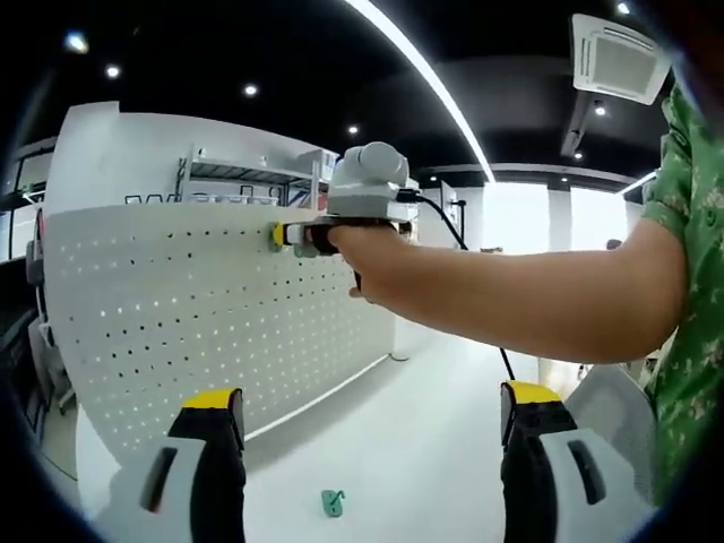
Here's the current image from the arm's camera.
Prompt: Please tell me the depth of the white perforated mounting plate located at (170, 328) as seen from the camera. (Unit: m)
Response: 0.211 m.

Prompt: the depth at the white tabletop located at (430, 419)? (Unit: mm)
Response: 383 mm.

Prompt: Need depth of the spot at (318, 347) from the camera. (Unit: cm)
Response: 42.9 cm.

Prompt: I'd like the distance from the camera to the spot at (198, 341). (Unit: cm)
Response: 24.4 cm.

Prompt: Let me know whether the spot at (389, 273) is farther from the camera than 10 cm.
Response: Yes.

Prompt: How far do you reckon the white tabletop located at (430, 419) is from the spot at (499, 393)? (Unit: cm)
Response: 18.8 cm.

